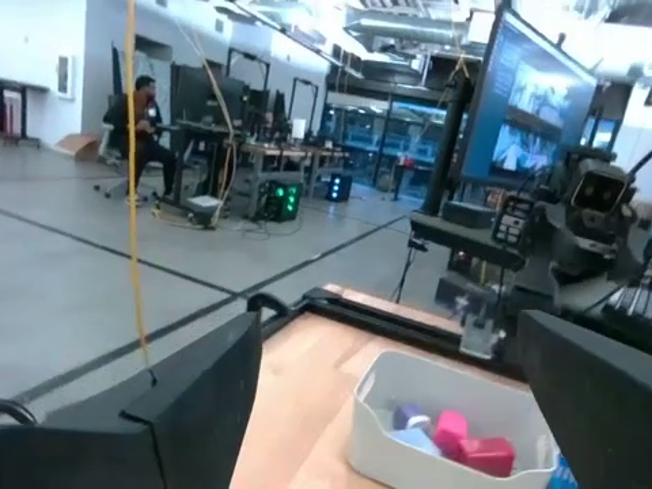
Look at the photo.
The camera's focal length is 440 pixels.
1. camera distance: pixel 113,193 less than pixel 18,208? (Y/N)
N
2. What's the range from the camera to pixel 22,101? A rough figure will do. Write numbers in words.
five hundred ninety-eight centimetres
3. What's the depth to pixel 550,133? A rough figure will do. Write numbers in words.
one hundred thirty-two centimetres
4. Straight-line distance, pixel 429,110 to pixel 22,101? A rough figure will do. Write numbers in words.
five hundred thirty-three centimetres
